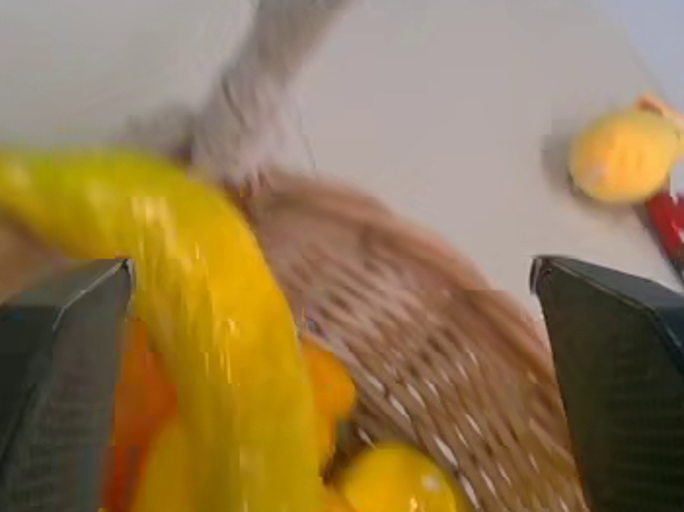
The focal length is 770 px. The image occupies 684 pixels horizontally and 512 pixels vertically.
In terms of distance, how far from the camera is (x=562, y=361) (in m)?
0.10

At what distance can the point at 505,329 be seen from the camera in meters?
0.25

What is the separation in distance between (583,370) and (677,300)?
1.6cm

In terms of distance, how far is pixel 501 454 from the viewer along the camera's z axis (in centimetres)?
26.8

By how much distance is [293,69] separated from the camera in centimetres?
16.8

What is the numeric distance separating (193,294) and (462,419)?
15.4cm

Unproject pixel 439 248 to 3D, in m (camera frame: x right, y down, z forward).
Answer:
(0.031, -0.003, 0.249)

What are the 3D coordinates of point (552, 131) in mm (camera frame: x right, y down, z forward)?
(149, -89, 554)

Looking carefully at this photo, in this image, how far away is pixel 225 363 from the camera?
0.14 metres

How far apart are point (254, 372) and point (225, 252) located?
24 millimetres

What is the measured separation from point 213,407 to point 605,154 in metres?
0.40

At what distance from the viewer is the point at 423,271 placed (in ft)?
0.81

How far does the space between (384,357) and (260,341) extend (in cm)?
13.3

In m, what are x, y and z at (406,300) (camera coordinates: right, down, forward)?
(0.021, 0.015, 0.257)

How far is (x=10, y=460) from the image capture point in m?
0.06

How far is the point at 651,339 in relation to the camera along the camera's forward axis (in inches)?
2.95

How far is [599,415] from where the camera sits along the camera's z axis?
0.09 m

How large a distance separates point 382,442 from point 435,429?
0.065 feet
